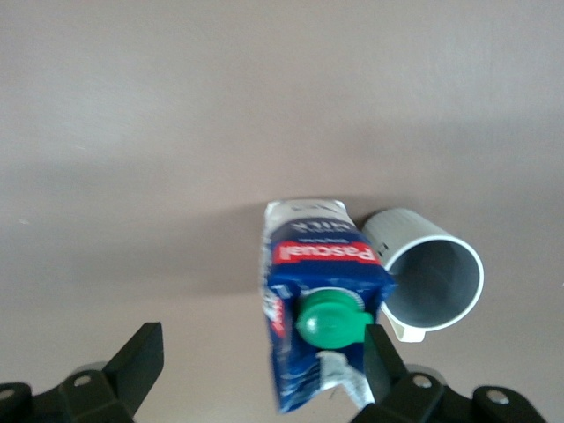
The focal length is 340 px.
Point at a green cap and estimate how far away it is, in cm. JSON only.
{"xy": [331, 322], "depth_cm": 16.2}
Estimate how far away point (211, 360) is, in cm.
39.3
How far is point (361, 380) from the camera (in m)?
0.17
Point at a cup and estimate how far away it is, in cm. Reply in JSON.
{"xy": [437, 270], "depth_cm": 32.3}
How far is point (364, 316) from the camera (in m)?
0.16
